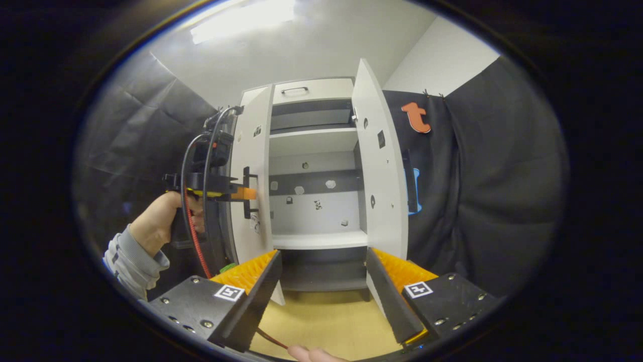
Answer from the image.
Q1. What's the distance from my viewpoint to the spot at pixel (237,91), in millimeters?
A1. Around 1397mm.

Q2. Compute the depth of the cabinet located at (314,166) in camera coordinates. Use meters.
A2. Around 0.765m.

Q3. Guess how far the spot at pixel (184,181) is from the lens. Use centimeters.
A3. Around 13.3cm.

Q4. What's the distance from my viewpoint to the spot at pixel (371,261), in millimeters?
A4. Around 138mm.

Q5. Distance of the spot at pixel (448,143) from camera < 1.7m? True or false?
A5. True.

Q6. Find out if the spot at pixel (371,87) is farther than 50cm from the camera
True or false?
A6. False.

